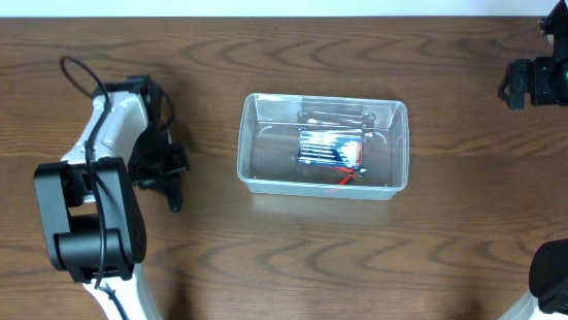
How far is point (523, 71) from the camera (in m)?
0.657
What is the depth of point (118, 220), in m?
0.508
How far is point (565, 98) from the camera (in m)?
0.633
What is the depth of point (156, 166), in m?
0.797
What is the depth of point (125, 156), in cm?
58.6
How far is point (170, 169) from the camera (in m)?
0.821
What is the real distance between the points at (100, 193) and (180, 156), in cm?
33.9
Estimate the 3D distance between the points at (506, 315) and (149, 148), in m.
0.578
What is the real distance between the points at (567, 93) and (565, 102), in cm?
2.7
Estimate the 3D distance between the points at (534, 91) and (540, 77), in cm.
1.9
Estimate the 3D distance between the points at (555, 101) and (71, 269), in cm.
65.0
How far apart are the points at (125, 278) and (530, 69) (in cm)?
59.4
